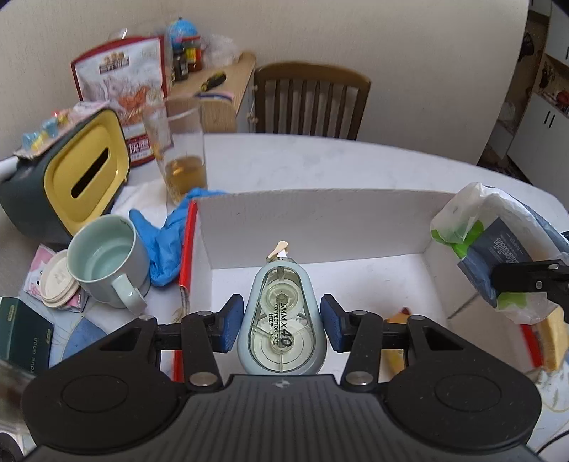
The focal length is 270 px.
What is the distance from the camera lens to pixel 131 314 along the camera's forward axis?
256 millimetres

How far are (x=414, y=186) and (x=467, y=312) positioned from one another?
265mm

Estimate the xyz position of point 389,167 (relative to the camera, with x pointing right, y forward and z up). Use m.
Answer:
(0.201, 0.458, 0.128)

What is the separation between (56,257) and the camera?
10.08 inches

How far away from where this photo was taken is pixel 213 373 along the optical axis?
0.064 m

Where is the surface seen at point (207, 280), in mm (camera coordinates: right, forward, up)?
(-75, 261, -45)

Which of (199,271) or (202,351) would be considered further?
(199,271)

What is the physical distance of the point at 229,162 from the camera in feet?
1.447

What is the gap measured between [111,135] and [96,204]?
0.106 m

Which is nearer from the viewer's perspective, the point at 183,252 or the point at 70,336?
the point at 183,252

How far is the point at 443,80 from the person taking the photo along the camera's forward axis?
902mm

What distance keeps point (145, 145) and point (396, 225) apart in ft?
1.375

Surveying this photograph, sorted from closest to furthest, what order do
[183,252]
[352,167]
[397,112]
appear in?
[183,252] → [352,167] → [397,112]

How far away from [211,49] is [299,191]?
0.860 metres

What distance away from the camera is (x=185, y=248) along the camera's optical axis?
0.187m

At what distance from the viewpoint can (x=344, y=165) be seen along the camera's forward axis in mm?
452

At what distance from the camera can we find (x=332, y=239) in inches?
11.21

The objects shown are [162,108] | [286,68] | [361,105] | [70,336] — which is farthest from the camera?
[361,105]

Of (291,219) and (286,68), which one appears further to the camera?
(286,68)

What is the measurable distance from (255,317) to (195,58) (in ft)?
3.038

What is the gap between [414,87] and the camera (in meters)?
0.954

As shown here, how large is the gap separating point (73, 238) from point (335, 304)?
0.271 m

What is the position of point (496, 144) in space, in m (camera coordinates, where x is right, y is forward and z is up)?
(2.350, 2.062, 1.006)
